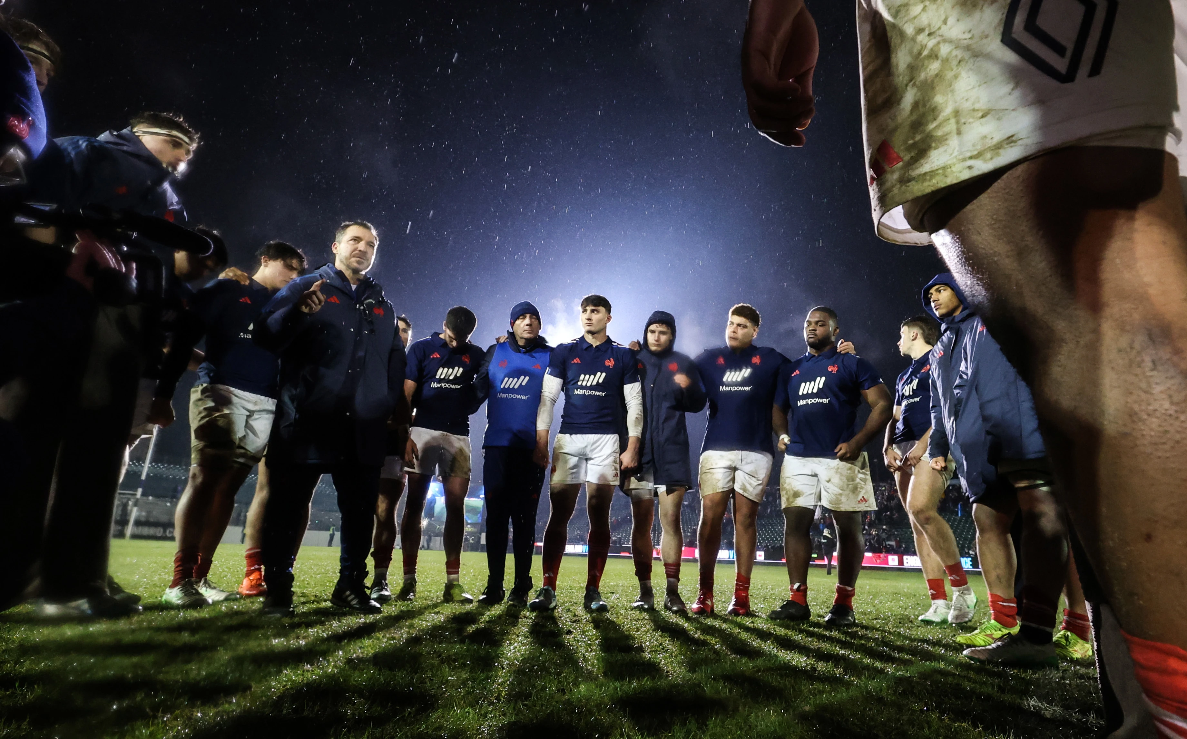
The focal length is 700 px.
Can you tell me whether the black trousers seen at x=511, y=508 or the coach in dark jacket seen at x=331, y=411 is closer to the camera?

the coach in dark jacket

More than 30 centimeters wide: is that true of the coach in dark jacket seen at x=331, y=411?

yes

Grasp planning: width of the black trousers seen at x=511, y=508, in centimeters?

32.3 centimeters

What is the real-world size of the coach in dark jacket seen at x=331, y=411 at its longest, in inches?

68.4 inches

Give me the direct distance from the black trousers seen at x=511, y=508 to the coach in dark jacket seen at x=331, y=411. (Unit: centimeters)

185.0 centimeters

